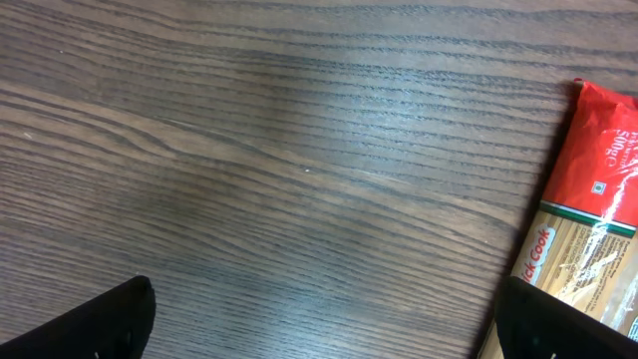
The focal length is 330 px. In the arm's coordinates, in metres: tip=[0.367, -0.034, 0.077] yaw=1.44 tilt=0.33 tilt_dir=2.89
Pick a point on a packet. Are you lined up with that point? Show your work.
Packet: pixel (576, 260)
Spot straight below the gripper: (312, 222)
Offset right in the image ≈ 0.129 m
Offset up in the image ≈ -0.012 m
Image right, in the arm's axes = (cos(yaw), sin(yaw)) = (cos(1.44), sin(1.44)) = (0.130, 0.991)
Image up, in the arm's axes = (-sin(yaw), cos(yaw)) = (-0.991, 0.130)
Move = offset right × image right + offset up × image up = 0.129 × (0.130, 0.991) + (-0.012) × (-0.991, 0.130) = (0.029, 0.126) m
Goal = tip + move = (0.367, -0.034) + (0.029, 0.126) = (0.396, 0.092) m
Length of the move = √(0.029² + 0.126²) = 0.129 m
Lined up (within 0.02 m)? 0.129 ≥ 0.02, so no
